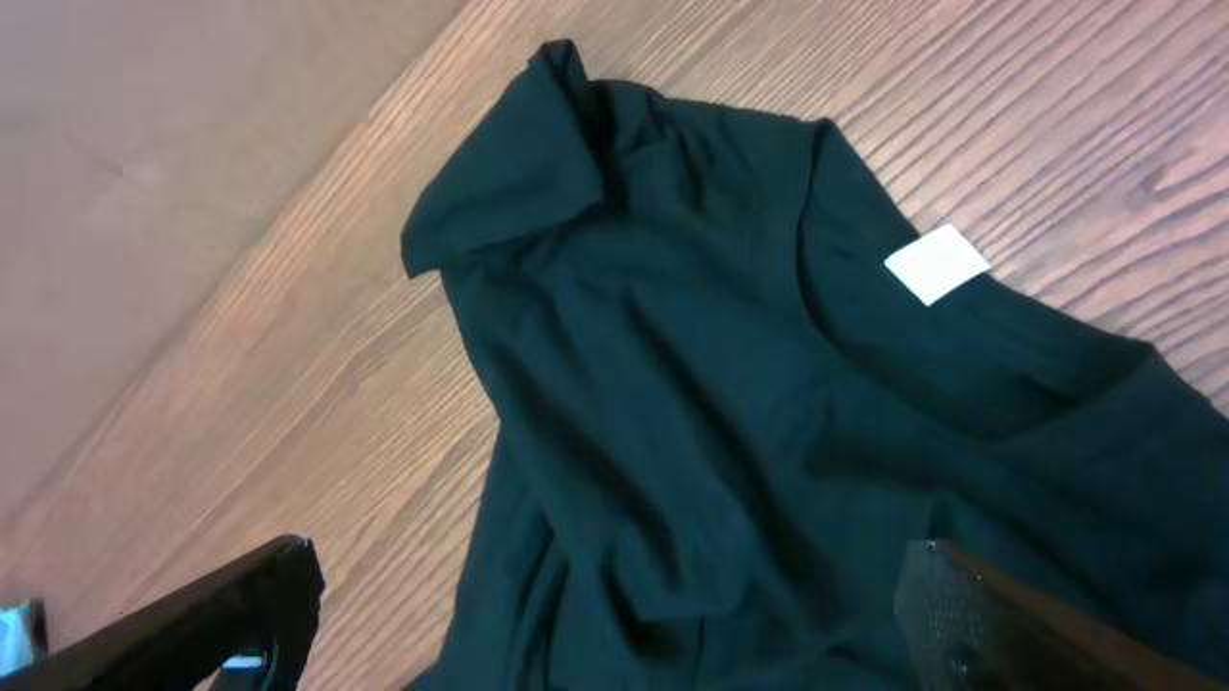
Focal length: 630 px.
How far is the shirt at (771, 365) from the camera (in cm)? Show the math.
Actual size ≈ 32.8 cm
Endpoints: (473, 365), (1168, 365)
Size in pixels = 1168 − 473 = 695 px
Distance = focal length × actual size / size in pixels = 630 × 32.8 / 695 = 29.7 cm
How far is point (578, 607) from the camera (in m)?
0.333
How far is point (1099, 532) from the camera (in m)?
0.244
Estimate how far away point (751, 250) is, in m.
0.324
